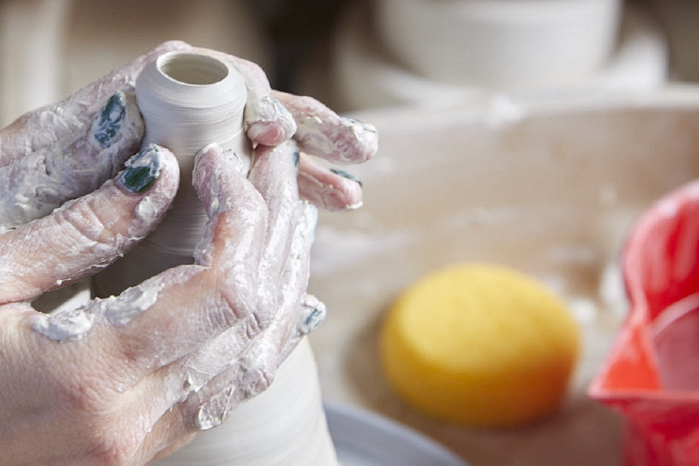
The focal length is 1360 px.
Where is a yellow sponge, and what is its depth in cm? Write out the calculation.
Pixel: (481, 347)
Edge pixels: (382, 335), (575, 358)
Size in the image = sqrt((575 - 382)^2 + (358 - 335)^2) = 194 px
Physical size: about 8.3 cm
Depth = focal length * physical size / size in the image = 1360 * 8.3 / 194 = 58.2 cm
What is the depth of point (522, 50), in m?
0.70
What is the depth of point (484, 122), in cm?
63.1
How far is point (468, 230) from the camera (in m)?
0.67
